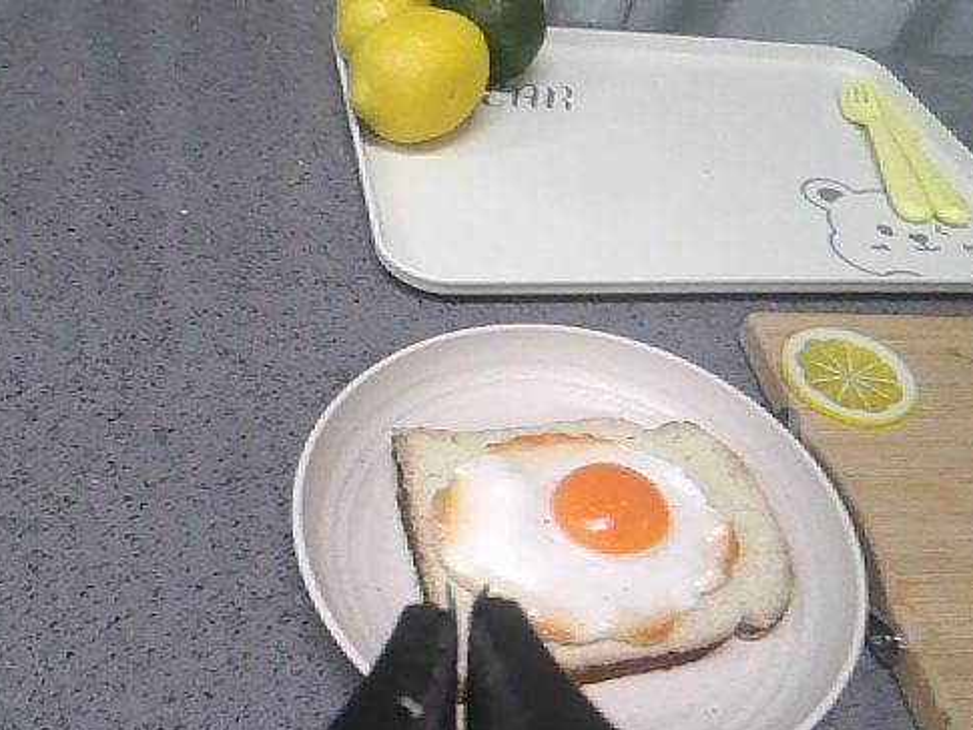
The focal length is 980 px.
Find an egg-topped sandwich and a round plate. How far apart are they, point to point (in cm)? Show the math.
Egg-topped sandwich: at (632, 540), depth ≈ 33.2 cm
Round plate: at (723, 712), depth ≈ 31.9 cm
Difference in the image plane ≈ 6.0 cm
Depth difference = 33.2 - 31.9 = 1.3 cm
Total distance = √(difference in the image plane² + depth difference²) = √(6.0² + 1.3²) = 6.1 cm
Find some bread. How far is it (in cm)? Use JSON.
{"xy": [753, 596], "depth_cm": 33.7}
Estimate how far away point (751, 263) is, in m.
0.52
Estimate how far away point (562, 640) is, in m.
0.31
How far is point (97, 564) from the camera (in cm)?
32.7
